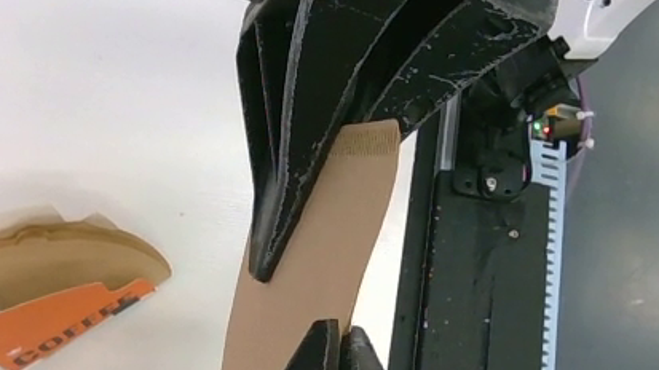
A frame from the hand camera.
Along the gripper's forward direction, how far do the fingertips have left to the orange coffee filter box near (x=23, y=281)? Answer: 18.2 cm
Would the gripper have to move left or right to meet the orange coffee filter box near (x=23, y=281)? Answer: left
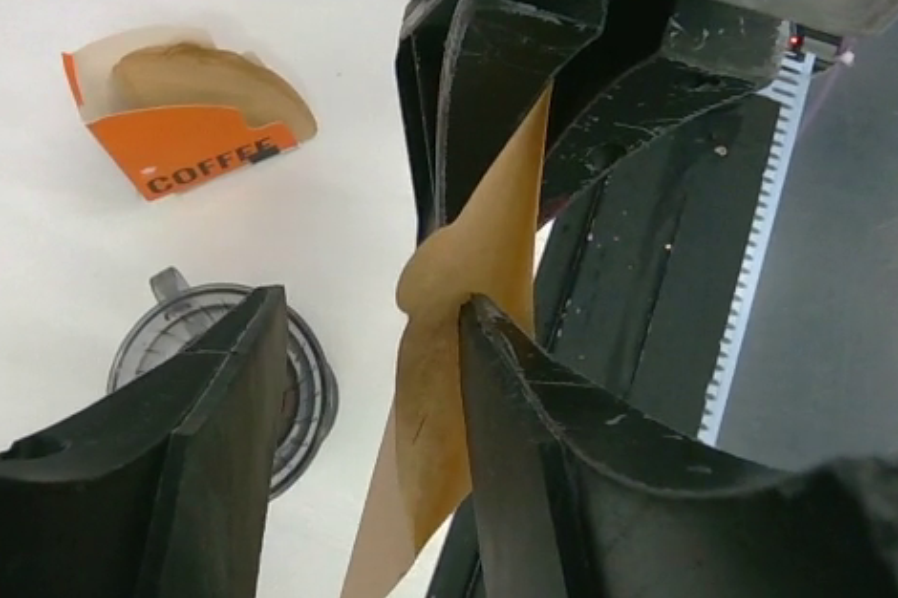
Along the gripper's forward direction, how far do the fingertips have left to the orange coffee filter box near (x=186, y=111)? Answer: 28.6 cm
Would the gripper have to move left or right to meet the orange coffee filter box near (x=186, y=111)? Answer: left
